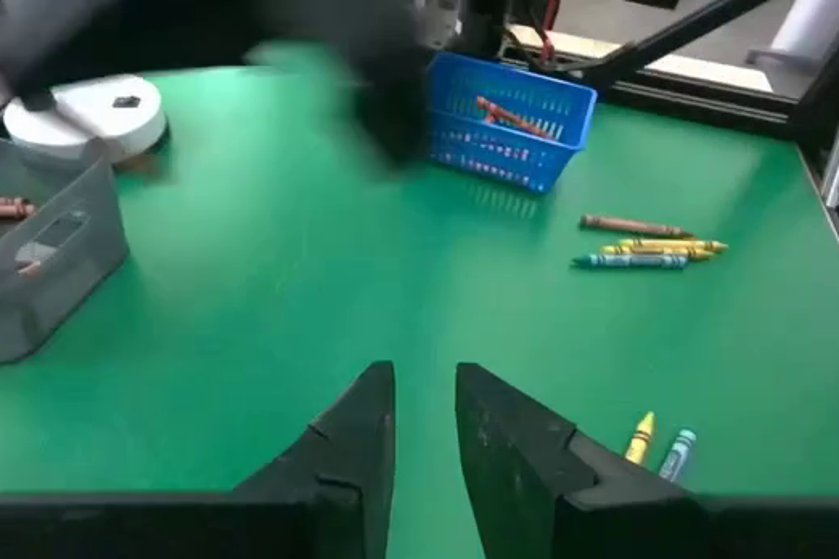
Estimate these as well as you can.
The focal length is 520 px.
I need the distance from the fingertips to the blue crayon at [661, 262]. Use mm. Number only. -> 357
Euclidean distance, fingertips → the yellow crayon at [643, 431]? Use mm. Number only. -> 243
